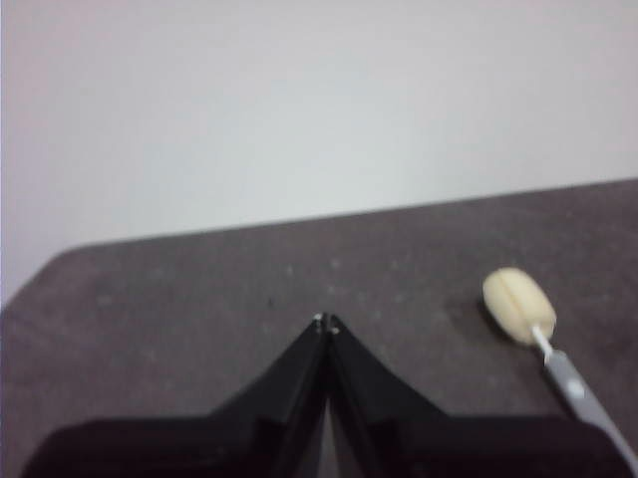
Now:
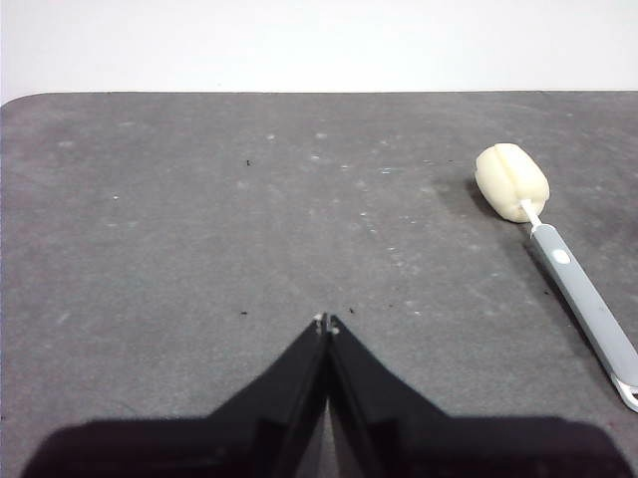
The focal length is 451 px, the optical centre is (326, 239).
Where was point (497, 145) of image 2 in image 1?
[501, 271]
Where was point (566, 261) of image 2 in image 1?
[583, 396]
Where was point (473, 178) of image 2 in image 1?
[483, 300]
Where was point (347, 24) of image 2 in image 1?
[349, 157]
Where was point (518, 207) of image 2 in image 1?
[529, 334]
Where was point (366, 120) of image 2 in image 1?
[376, 243]
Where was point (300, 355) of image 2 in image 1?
on the gripper
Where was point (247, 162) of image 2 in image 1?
[270, 302]
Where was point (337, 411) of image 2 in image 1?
on the gripper
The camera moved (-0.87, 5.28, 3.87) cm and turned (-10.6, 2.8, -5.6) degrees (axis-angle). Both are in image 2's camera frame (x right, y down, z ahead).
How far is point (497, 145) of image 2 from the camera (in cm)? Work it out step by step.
Match in image 1: (501, 271)
Lens distortion: small
Corrected for the turn = (501, 271) rotated by (10.6, -2.8, 5.6) degrees = (476, 203)
Parallax in y = 203 − 145 = 58 px
Pixels from centre = 203 − 239 = -36 px
Depth = (focal length × move down − pixels from centre × move ahead) / parallax = (451 × 5.28 − (-36) × 3.87) / 58 = (2381.28 − (-139.32)) / 58 = 2520.6 / 58 = 43.5 cm
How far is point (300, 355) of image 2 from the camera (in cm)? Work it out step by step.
Match in image 1: it moves with the camera, so can't triangulate
Estimated depth ≈ 10.4 cm
